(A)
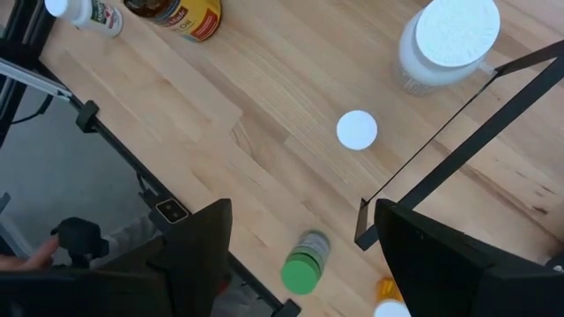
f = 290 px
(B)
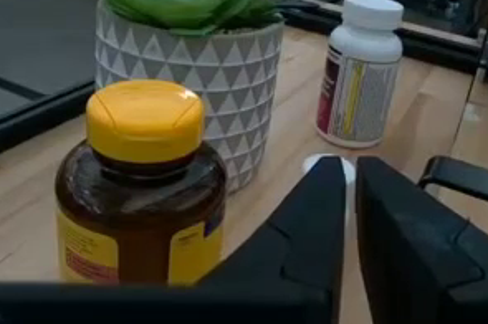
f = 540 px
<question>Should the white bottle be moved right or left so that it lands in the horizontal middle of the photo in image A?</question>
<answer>Right</answer>
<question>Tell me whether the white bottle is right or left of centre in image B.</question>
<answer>Right</answer>
